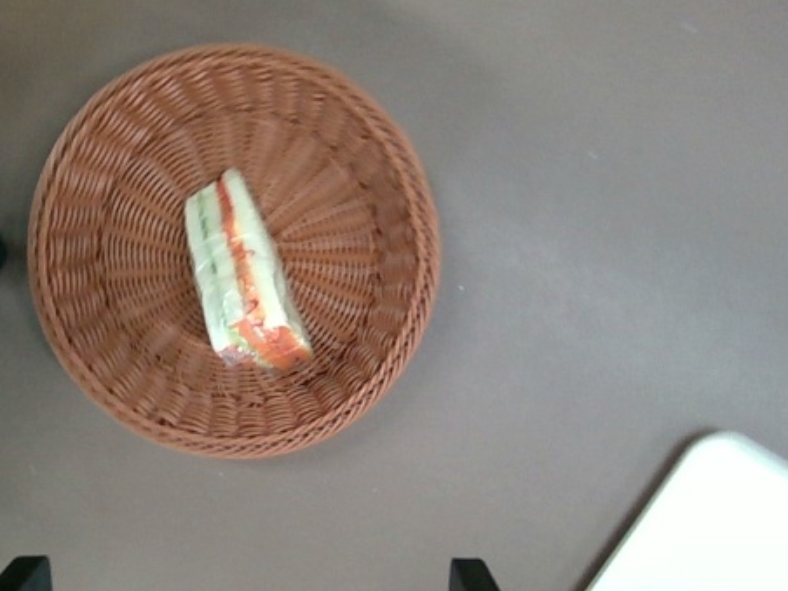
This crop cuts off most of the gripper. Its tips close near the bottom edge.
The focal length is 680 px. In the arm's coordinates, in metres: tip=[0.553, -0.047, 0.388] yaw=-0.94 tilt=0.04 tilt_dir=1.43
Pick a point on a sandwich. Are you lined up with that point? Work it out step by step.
Sandwich: at (246, 272)
Where the gripper would land: (300, 358)
Offset right in the image ~ -0.031 m
Offset up in the image ~ 0.064 m
Image right, in the arm's axes = (cos(yaw), sin(yaw)) = (cos(-0.94), sin(-0.94)) = (0.590, -0.808)
Image up, in the arm's axes = (-sin(yaw), cos(yaw)) = (0.808, 0.590)
Move = offset right * image right + offset up * image up = -0.031 * (0.590, -0.808) + 0.064 * (0.808, 0.590) = (0.033, 0.063) m
New position = tip + move = (0.553, -0.047) + (0.033, 0.063) = (0.586, 0.016) m
Length of the move = sqrt(0.033**2 + 0.063**2) = 0.071 m
Lined up (within 0.02 m)? 0.071 >= 0.02, so no
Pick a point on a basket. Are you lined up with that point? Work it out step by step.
Basket: at (110, 185)
Where the gripper would land: (300, 358)
Offset right in the image ~ -0.142 m
Offset up in the image ~ 0.129 m
Image right, in the arm's axes = (cos(yaw), sin(yaw)) = (cos(-0.94), sin(-0.94)) = (0.590, -0.808)
Image up, in the arm's axes = (-sin(yaw), cos(yaw)) = (0.808, 0.590)
Move = offset right * image right + offset up * image up = -0.142 * (0.590, -0.808) + 0.129 * (0.808, 0.590) = (0.020, 0.191) m
New position = tip + move = (0.553, -0.047) + (0.020, 0.191) = (0.573, 0.144) m
Length of the move = sqrt(0.020**2 + 0.191**2) = 0.192 m
Lined up (within 0.02 m)? 0.192 >= 0.02, so no
